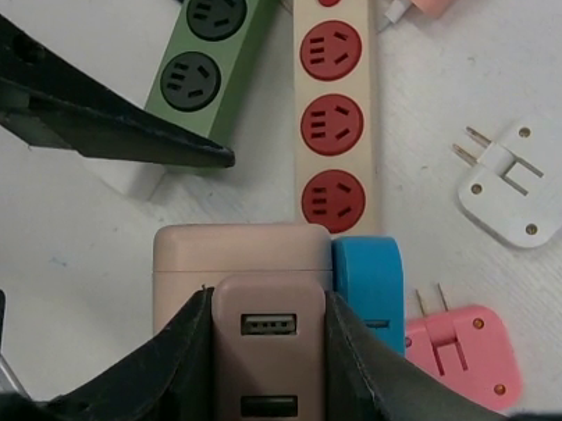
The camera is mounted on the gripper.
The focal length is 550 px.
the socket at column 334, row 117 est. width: 3.6cm
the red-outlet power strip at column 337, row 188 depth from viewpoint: 30.9cm
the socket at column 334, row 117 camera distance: 31.2cm
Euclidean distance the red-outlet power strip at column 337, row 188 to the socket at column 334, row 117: 4.1cm
